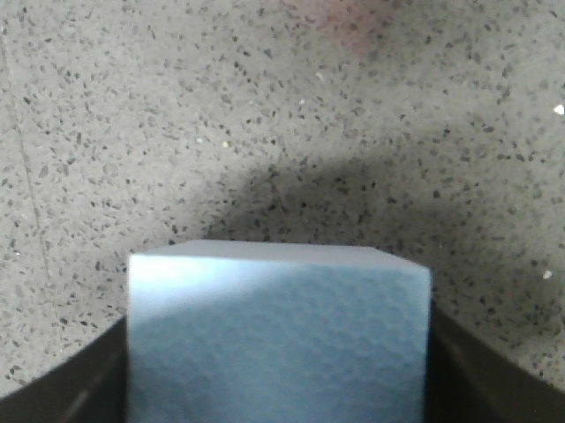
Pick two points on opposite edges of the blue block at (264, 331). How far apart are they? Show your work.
Real span ≈ 5.8 cm
Opposite edges: (128, 331), (427, 331)
Span in the image = 427 - 128 = 299 px
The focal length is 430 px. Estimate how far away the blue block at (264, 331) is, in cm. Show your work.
Depth = focal length × real span / span in the image = 430 × 5.8 / 299 = 8.3 cm
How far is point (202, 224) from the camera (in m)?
0.147
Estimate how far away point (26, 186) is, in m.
0.150
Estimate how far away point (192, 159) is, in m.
0.148
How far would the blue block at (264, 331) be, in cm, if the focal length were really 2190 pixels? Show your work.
Depth = focal length × real span / span in the image = 2190 × 5.8 / 299 = 42.5 cm
